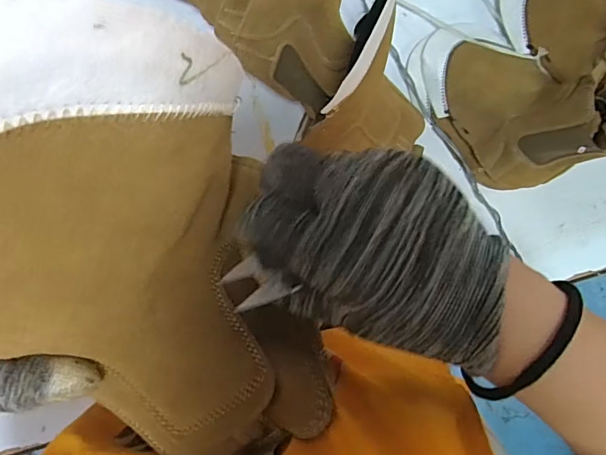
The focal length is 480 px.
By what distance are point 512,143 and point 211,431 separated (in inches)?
19.45

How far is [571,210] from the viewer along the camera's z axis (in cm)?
66.4

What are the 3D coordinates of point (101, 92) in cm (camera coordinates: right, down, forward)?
(-5.8, -3.9, 13.5)

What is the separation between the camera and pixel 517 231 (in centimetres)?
64.4

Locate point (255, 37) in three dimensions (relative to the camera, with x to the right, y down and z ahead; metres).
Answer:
(-0.053, -0.216, 0.529)

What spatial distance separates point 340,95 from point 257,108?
0.231 metres

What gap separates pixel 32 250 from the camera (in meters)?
0.163

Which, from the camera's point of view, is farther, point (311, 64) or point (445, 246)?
point (311, 64)

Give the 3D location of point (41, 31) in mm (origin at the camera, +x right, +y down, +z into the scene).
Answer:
(-64, -48, 114)

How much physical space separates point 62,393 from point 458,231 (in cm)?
18.6

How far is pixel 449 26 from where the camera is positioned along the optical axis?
25.68 inches

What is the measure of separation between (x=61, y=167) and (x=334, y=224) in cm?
9.8

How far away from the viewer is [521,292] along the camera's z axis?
0.229 meters

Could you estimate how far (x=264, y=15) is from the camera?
0.522m

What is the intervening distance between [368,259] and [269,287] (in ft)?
0.153

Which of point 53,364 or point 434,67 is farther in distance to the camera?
point 434,67

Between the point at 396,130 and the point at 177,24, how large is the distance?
495 millimetres

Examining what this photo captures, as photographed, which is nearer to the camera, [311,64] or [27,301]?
[27,301]

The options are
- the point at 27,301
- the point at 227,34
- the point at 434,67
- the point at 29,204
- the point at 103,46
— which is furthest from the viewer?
the point at 434,67

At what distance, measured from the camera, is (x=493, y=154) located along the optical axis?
59.7 centimetres

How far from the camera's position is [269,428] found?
0.248 metres

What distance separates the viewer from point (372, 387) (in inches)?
10.27

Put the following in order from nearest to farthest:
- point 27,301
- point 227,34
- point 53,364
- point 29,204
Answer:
point 29,204 < point 27,301 < point 53,364 < point 227,34
